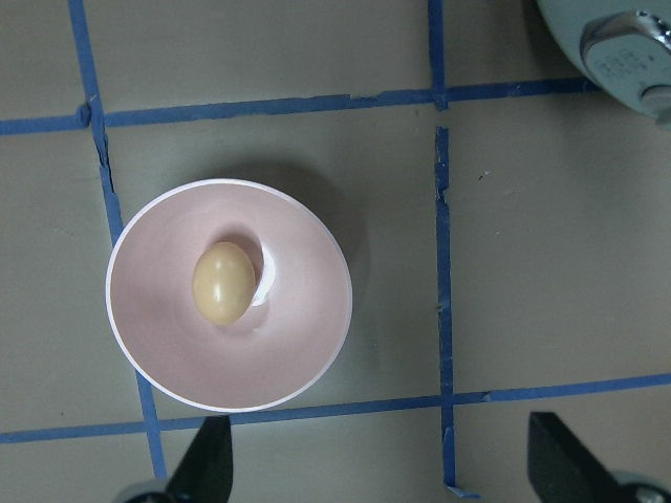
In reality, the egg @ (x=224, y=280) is 1.6 in wide.
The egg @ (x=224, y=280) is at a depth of 12.8 in.
